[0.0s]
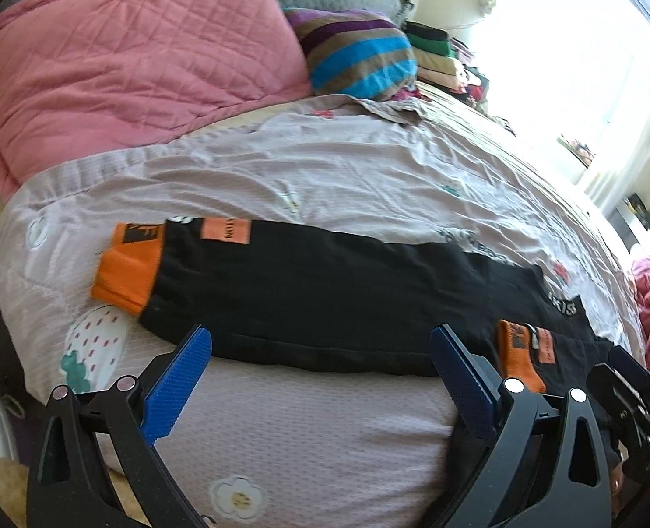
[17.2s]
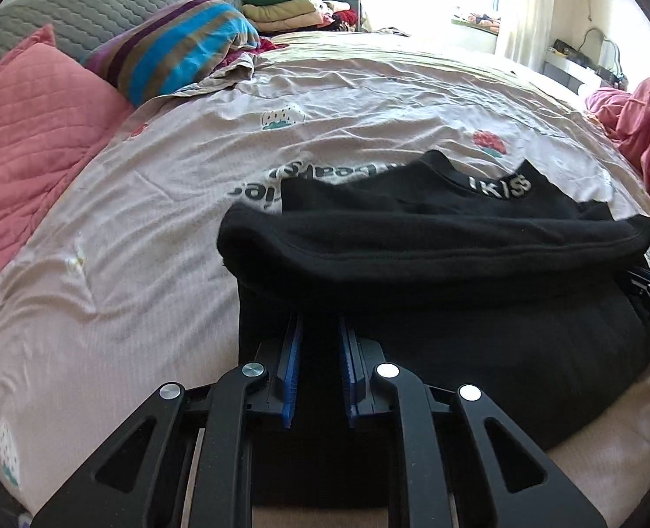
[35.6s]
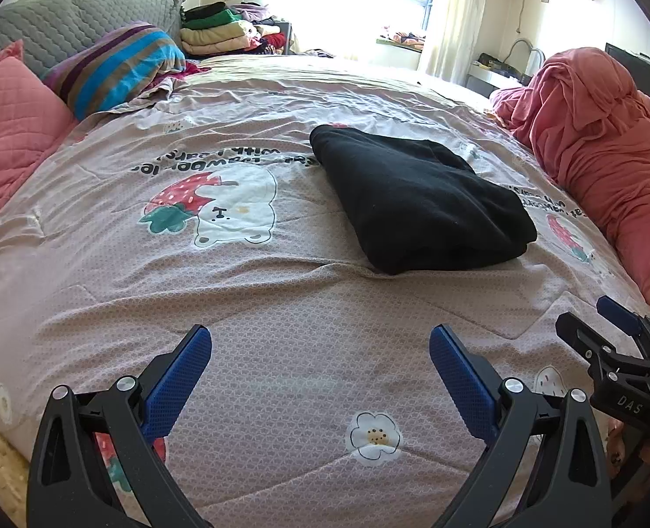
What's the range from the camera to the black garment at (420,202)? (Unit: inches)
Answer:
About 7.8 in
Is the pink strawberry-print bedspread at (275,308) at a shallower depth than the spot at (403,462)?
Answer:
No
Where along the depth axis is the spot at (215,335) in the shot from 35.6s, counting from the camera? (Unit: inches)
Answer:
About 6.4 in
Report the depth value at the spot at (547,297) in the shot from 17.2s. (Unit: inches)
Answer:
About 5.1 in
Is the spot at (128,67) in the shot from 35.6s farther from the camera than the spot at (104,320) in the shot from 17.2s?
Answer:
Yes
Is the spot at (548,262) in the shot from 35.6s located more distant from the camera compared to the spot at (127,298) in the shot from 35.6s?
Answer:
Yes
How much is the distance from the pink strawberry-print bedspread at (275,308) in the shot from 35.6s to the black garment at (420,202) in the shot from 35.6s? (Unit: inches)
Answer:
About 5.3 in
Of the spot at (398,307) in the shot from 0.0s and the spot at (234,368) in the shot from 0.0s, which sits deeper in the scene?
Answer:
The spot at (398,307) in the shot from 0.0s
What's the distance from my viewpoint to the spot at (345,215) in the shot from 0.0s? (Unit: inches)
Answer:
About 11.4 in
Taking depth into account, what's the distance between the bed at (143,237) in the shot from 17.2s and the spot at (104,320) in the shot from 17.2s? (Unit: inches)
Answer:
About 3.3 in
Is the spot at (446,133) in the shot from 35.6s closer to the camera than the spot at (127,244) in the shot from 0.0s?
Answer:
No
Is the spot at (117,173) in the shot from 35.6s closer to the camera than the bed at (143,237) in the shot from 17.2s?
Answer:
No
